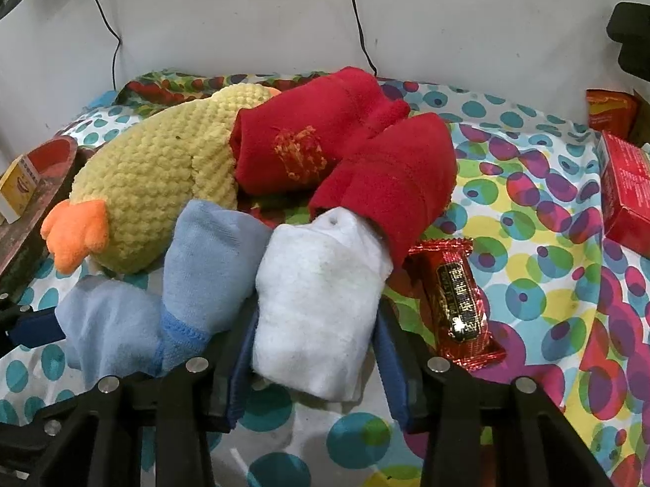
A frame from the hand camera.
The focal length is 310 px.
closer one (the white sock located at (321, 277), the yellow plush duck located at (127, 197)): the white sock
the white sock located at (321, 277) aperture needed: 4 cm
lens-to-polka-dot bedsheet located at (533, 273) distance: 13 cm
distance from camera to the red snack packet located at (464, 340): 10 cm
